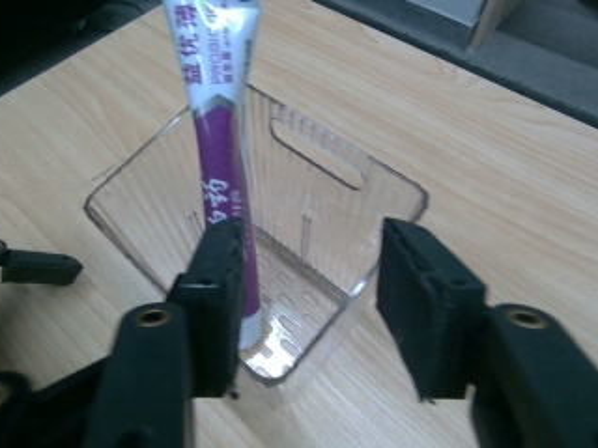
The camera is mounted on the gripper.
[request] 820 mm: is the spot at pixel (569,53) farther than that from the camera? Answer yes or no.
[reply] Yes
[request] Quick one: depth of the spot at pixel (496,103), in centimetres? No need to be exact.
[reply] 34 cm
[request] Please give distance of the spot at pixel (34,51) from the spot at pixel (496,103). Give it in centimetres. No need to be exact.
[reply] 147 cm
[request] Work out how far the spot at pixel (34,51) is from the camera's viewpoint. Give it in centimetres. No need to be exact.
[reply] 128 cm
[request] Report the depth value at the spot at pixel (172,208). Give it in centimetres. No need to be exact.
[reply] 21 cm
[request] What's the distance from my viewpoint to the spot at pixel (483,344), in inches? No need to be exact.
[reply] 3 in
